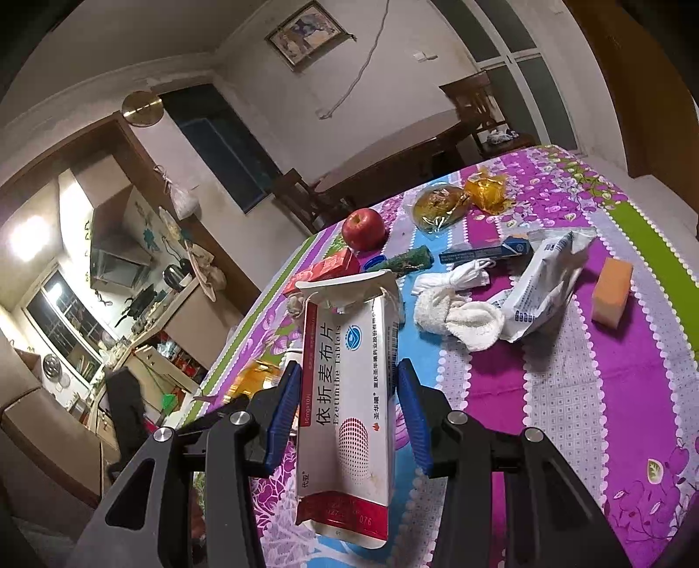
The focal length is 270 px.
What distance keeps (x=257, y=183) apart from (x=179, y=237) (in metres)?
0.915

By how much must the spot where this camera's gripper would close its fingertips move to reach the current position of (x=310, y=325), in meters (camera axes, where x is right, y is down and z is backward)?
(-0.020, -0.023, -0.007)

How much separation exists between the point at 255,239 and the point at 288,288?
150.3 centimetres

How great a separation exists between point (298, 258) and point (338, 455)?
656mm

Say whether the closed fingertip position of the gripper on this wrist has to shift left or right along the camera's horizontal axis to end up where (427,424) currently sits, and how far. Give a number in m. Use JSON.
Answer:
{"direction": "right", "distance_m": 0.024}

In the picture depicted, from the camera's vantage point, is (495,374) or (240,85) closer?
(495,374)

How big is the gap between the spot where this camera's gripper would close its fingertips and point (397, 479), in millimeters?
105

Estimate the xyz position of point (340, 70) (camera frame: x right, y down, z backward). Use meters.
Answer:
(-0.072, -1.918, -1.651)

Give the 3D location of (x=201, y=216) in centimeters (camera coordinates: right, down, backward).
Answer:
(-93.4, -51.8, -146.5)

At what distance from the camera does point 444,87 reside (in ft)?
4.853

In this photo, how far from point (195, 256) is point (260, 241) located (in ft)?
1.640

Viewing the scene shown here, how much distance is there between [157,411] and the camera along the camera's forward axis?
2.300 m

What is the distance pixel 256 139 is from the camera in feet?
7.108

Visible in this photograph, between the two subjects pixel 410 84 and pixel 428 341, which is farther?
pixel 410 84

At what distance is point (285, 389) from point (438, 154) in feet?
3.930

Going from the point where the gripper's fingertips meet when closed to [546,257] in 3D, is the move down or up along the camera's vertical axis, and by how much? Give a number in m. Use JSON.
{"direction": "up", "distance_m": 0.070}

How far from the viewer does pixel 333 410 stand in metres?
0.123

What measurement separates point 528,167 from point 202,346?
187.8 cm

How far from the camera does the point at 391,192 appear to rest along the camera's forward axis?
4.212 ft

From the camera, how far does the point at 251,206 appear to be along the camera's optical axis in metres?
1.859

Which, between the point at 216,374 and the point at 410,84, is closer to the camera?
the point at 216,374

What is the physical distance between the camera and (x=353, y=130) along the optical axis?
203.4 cm

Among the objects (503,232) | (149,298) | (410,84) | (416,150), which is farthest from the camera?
(149,298)

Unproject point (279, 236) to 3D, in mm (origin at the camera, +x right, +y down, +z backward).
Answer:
(-537, -485, -2017)

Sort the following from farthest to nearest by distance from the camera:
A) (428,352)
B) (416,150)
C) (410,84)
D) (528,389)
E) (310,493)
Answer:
(410,84), (416,150), (428,352), (528,389), (310,493)

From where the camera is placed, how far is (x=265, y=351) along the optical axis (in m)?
0.430

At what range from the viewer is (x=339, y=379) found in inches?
5.11
